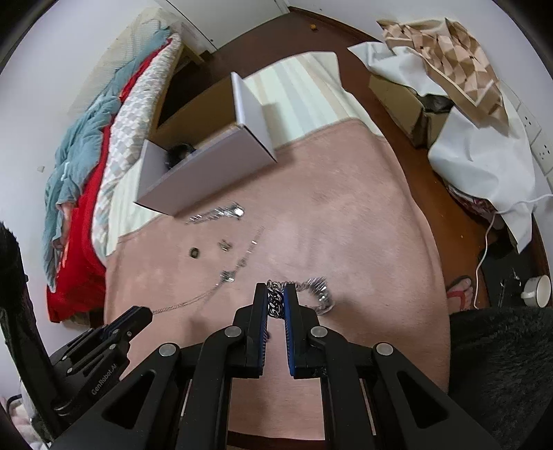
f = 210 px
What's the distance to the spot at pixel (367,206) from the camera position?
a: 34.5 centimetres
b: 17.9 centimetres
b
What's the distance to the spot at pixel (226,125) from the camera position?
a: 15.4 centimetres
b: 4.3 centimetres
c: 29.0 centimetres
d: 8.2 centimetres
c
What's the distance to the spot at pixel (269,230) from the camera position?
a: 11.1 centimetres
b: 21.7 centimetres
b
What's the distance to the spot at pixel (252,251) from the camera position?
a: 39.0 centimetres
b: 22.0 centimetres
b
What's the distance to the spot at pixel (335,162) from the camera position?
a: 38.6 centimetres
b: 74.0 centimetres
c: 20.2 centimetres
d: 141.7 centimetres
c
